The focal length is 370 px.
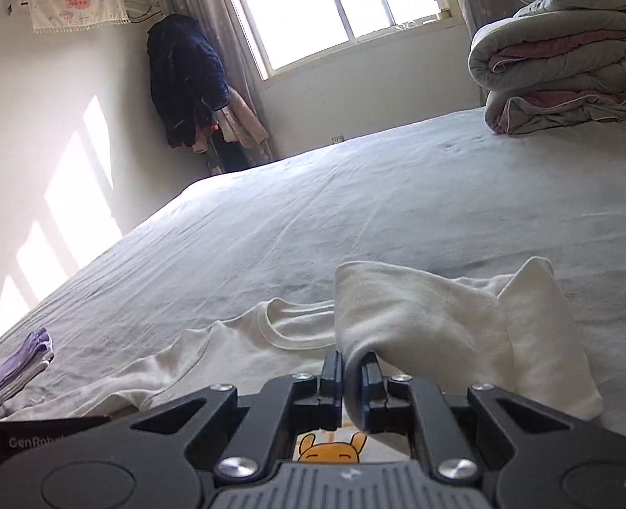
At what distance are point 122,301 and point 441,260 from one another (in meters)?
0.633

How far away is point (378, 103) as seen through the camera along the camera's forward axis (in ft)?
7.713

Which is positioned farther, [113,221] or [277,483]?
[113,221]

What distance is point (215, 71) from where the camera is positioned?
2.254m

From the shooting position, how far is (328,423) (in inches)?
3.74

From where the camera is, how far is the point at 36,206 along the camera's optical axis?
1.612 meters

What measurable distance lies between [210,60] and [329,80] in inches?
32.72

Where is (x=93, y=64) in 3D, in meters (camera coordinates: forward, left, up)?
(1.948, 1.498, 1.273)

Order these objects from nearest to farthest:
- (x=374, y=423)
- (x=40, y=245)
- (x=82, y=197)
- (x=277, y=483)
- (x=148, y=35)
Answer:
1. (x=277, y=483)
2. (x=374, y=423)
3. (x=40, y=245)
4. (x=82, y=197)
5. (x=148, y=35)

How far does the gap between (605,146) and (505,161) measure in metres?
0.199

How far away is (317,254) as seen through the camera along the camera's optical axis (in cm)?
54.4

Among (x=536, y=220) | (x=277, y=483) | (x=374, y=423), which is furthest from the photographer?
(x=536, y=220)

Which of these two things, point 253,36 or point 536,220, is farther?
point 253,36

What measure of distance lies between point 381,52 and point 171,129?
60.00 inches

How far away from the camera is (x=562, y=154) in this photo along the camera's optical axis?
53.5cm

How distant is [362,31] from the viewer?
225.9 cm

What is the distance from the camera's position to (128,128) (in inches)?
88.55

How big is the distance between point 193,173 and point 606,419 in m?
2.915

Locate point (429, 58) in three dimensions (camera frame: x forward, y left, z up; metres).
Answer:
(2.076, -0.713, 1.265)

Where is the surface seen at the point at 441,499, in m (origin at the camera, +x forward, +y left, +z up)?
(0.046, -0.019, -0.037)

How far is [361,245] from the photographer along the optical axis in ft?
1.691

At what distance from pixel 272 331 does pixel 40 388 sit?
464 mm

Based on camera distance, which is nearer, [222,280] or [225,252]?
[222,280]
